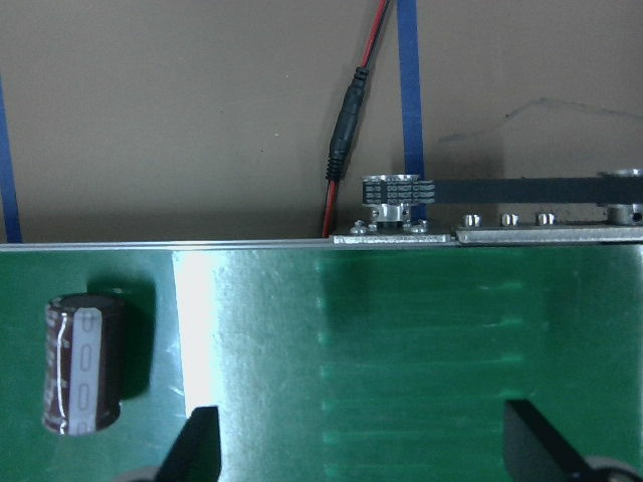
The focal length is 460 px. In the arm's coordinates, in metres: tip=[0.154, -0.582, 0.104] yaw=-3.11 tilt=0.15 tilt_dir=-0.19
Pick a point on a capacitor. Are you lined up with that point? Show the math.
Capacitor: pixel (83, 321)
Spot straight below the gripper: (365, 374)
Offset right in the image ≈ -0.118 m
Offset up in the image ≈ 0.024 m
Image right, in the arm's axes = (cos(yaw), sin(yaw)) = (cos(-3.11), sin(-3.11)) = (-1.000, -0.032)
Image up, in the arm's axes = (-sin(yaw), cos(yaw)) = (0.032, -1.000)
Move = offset right · image right + offset up · image up = -0.118 · (-1.000, -0.032) + 0.024 · (0.032, -1.000) = (0.119, -0.020) m
Target = tip + move = (0.154, -0.582) + (0.119, -0.020) = (0.273, -0.602) m
Distance to move = √(0.119² + (-0.020)²) = 0.121 m
Lined up (within 0.02 m)? 0.121 ≥ 0.02, so no
